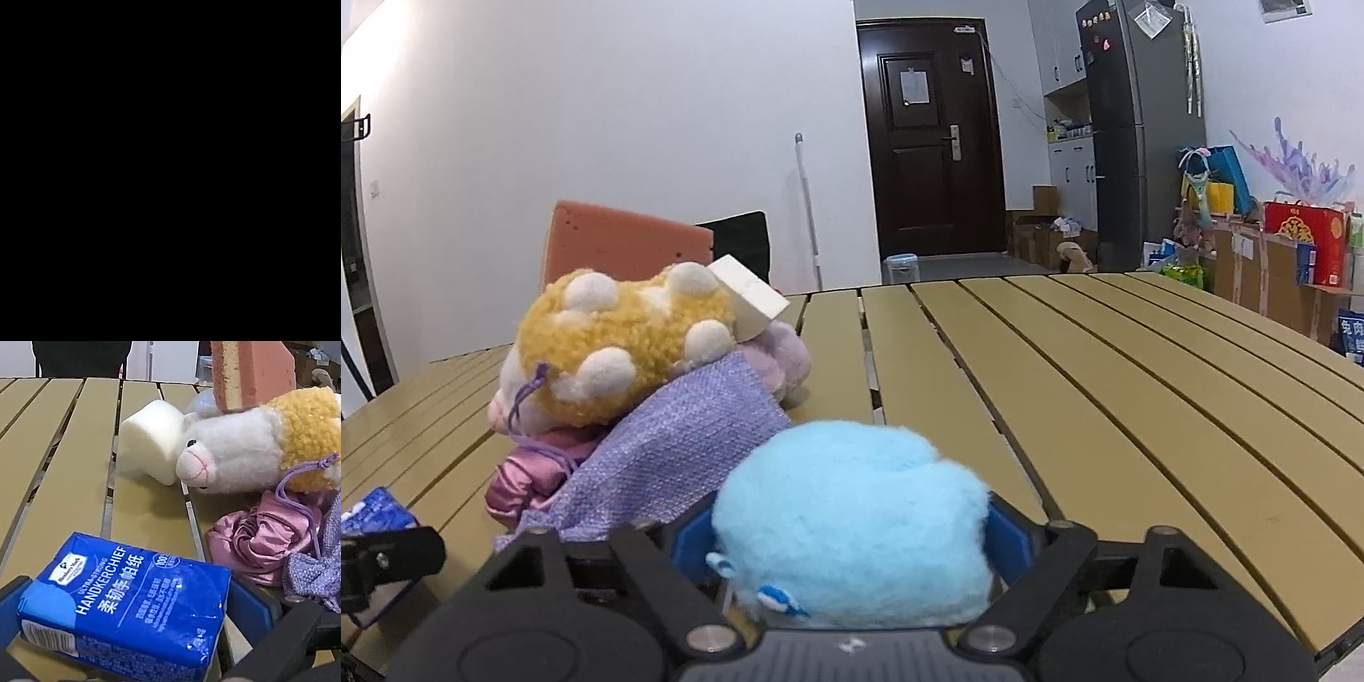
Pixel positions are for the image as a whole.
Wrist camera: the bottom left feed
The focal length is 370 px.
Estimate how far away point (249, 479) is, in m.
0.203
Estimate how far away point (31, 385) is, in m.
0.548
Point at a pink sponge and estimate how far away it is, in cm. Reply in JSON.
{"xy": [251, 364], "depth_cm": 21.6}
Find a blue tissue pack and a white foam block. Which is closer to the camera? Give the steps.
Blue tissue pack: pixel (128, 601), depth ≈ 12.5 cm
White foam block: pixel (150, 438), depth ≈ 25.5 cm
Comparison: 12.5 < 25.5
Closer: blue tissue pack
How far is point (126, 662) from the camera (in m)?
0.115
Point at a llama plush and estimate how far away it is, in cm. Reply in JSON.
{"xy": [266, 443], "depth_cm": 19.3}
